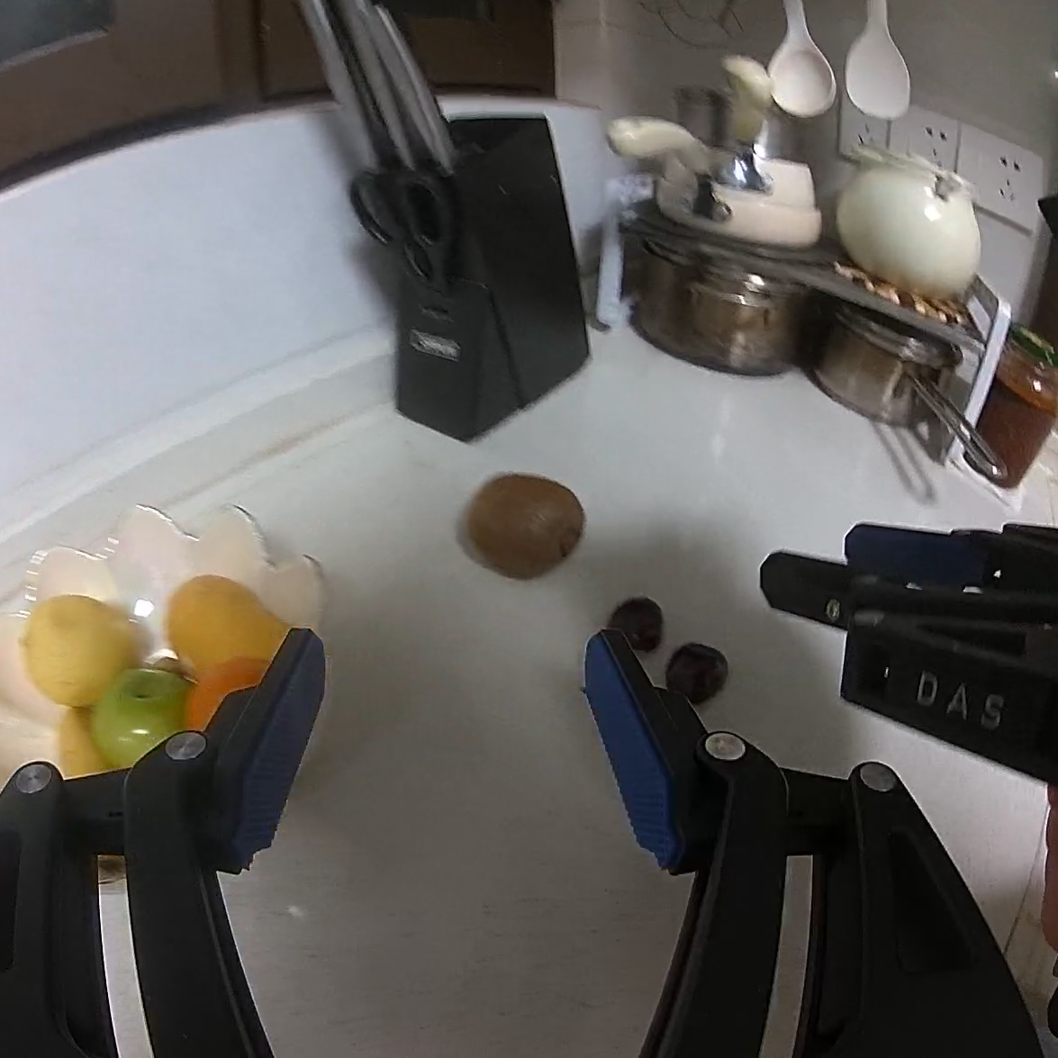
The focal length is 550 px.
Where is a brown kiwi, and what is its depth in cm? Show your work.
Pixel: (523, 523)
Opposite edges: (466, 515), (580, 538)
Size in the image = √((580 - 466)² + (538 - 515)²) = 116 px
Actual size ≈ 6.1 cm
Distance from the camera = focal length × actual size / size in the image = 550 × 6.1 / 116 = 28.9 cm
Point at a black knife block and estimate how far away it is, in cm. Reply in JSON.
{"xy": [493, 336], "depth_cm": 36.8}
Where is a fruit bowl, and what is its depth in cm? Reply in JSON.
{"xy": [8, 727], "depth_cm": 18.4}
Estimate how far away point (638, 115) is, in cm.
49.5
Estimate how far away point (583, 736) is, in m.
0.23
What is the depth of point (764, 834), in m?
0.05
